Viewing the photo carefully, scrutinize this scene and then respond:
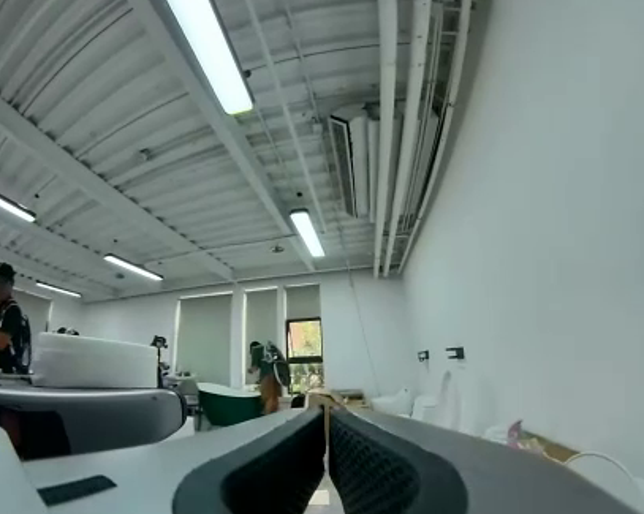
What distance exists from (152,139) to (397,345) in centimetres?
485.4

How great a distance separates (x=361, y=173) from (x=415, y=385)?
383.9 centimetres

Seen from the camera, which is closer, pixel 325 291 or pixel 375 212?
pixel 375 212

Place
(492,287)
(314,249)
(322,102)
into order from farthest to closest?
(314,249) > (322,102) > (492,287)

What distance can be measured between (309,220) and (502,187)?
2134mm

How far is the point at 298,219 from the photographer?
2.914m

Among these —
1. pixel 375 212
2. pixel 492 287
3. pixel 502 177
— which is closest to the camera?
pixel 502 177

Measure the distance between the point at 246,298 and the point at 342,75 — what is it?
4.465 m

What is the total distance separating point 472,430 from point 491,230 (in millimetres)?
1706

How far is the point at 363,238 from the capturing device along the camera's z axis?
166.95 inches

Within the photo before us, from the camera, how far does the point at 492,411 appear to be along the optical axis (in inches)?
50.51

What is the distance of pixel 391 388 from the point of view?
4.006 metres

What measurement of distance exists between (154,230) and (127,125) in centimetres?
182.1

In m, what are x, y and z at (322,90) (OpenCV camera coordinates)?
(-0.002, -1.393, 1.830)

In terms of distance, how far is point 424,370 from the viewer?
3.316 meters

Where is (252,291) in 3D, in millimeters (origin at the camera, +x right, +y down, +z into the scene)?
(-1535, 750, 5111)

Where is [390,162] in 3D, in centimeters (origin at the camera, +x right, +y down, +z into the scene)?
(60.5, -86.2, 207.1)

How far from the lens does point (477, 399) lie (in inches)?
61.10

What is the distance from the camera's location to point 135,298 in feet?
15.626

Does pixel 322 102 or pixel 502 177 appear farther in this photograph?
pixel 322 102

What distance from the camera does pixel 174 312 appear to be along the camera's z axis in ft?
15.006

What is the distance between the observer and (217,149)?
229.2cm
